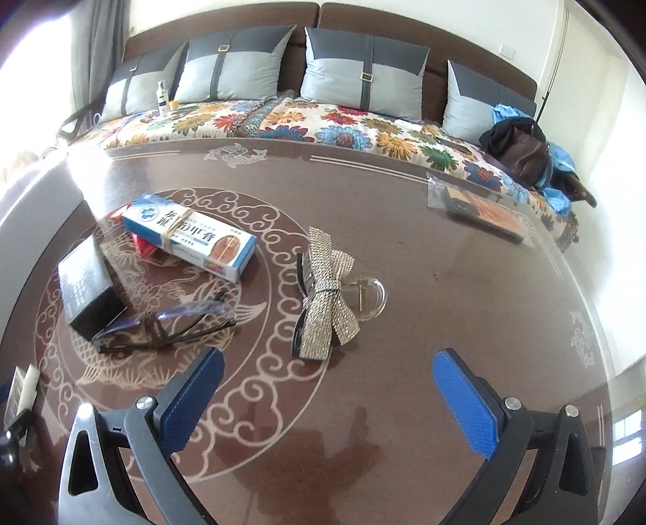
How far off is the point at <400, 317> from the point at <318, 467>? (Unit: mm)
Approx. 141 millimetres

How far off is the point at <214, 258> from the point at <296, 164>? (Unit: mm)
Approx. 231 millimetres

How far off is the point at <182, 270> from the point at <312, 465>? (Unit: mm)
Approx. 200 millimetres

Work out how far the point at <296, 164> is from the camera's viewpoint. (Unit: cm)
Approx. 35.4 centimetres

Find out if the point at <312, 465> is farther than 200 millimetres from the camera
No

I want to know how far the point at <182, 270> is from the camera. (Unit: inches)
Approx. 8.3 inches

